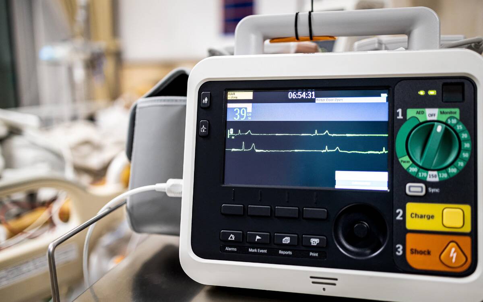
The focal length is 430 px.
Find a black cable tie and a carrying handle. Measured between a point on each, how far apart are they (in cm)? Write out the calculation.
Black cable tie: at (310, 25), depth ≈ 53.3 cm
Carrying handle: at (342, 26), depth ≈ 52.9 cm
Offset across the image ≈ 3.9 cm
Depth offset = 53.3 - 52.9 = 0.4 cm
Total distance = √(offset across the image² + depth offset²) = √(3.9² + 0.4²) = 3.9 cm
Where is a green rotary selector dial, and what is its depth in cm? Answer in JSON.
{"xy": [433, 144], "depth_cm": 45.5}
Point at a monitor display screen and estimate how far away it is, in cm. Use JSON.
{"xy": [306, 138], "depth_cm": 48.8}
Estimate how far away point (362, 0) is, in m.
0.778
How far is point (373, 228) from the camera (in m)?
0.471
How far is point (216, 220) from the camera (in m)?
0.498
